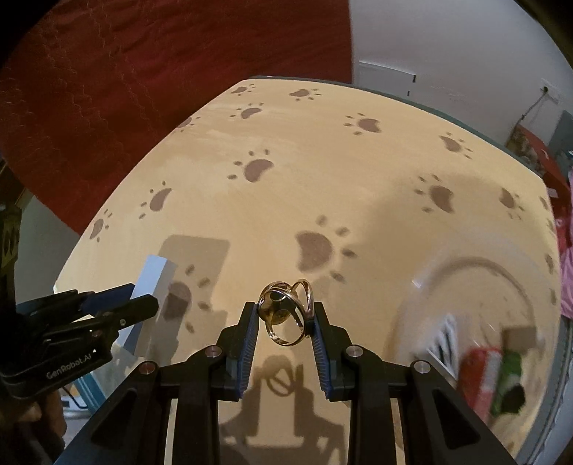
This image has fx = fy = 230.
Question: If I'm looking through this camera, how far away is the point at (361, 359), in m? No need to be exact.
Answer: ~0.07 metres

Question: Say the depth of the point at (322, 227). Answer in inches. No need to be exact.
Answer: ~9 inches

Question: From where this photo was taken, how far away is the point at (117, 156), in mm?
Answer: ~341 millimetres

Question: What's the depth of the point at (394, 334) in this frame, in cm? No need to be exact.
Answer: ~17 centimetres

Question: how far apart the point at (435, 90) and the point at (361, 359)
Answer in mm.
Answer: ~1702 millimetres

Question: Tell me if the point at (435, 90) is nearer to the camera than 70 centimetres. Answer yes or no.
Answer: no

